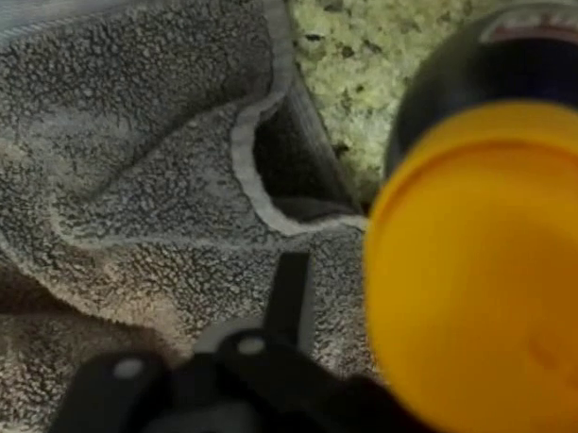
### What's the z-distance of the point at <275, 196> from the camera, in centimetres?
Approximately 27.0 cm.

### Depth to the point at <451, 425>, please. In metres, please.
Approximately 0.076 m.

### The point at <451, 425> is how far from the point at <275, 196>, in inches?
Approximately 7.8 in.

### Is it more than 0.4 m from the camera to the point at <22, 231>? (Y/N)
N.

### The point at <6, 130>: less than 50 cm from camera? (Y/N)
Y.

